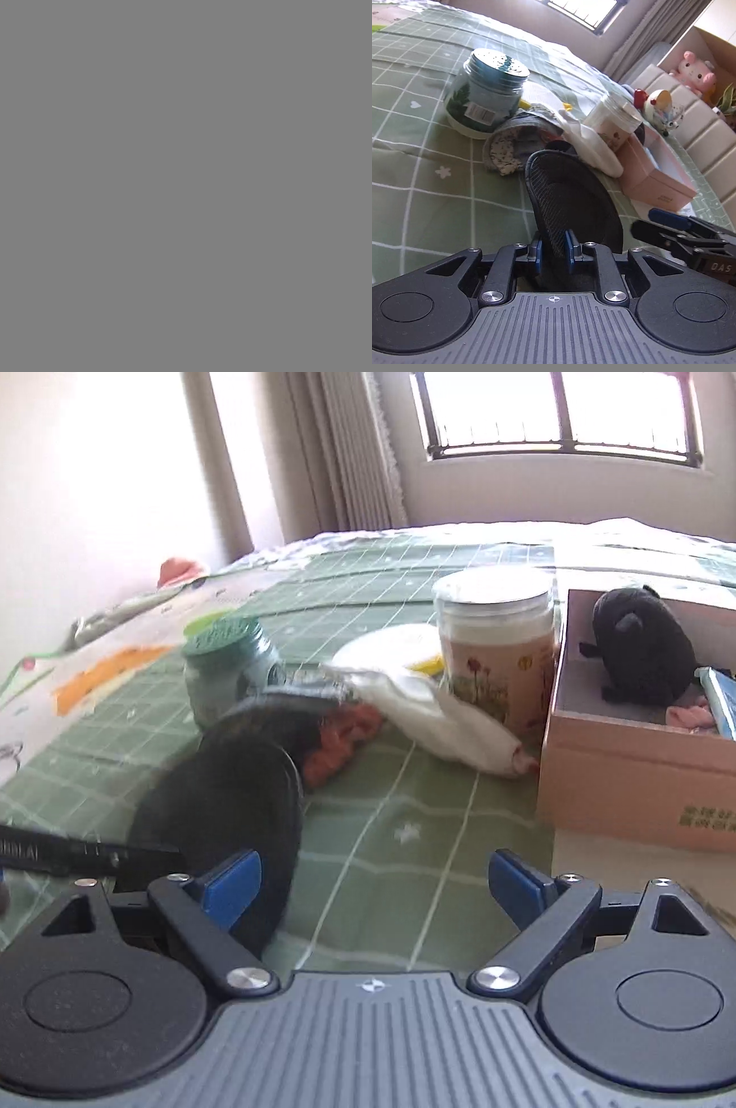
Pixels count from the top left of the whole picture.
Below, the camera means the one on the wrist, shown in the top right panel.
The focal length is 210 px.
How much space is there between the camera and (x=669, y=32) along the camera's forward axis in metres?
1.643

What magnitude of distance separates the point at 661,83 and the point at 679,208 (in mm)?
1198

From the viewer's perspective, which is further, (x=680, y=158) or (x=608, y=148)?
(x=680, y=158)

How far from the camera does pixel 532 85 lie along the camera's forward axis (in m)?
0.337

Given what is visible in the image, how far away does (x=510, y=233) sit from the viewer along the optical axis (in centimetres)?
16.1

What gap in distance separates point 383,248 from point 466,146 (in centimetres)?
12.9

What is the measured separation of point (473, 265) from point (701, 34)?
2.006 meters

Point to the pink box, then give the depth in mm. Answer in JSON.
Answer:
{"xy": [656, 182], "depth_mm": 302}

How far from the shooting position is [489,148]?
0.185 m

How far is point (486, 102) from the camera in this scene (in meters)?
0.179

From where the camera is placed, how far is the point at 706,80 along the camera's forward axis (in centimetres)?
111.4

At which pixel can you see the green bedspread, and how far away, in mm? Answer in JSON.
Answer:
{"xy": [385, 157], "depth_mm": 129}

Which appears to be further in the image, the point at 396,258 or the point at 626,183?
the point at 626,183

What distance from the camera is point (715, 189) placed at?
81.7 cm

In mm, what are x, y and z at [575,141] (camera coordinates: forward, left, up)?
(273, -29, 54)

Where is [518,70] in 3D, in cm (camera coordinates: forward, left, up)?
(18.8, 3.5, 11.3)

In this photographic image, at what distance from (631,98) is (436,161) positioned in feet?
4.181

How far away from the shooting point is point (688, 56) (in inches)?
45.24

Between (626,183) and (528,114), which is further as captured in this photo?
(626,183)
